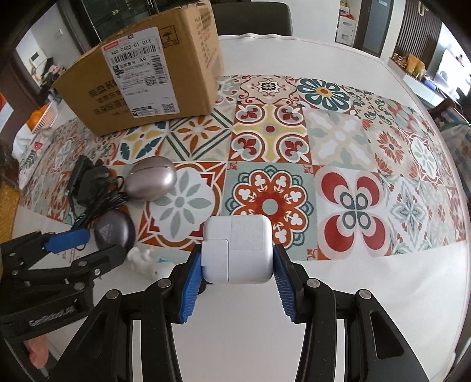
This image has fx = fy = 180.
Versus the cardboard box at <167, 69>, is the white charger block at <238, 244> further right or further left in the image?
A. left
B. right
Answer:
B. right
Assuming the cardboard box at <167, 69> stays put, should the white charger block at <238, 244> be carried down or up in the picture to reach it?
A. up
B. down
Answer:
A. up
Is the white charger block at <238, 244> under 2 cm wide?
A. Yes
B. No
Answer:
B. No
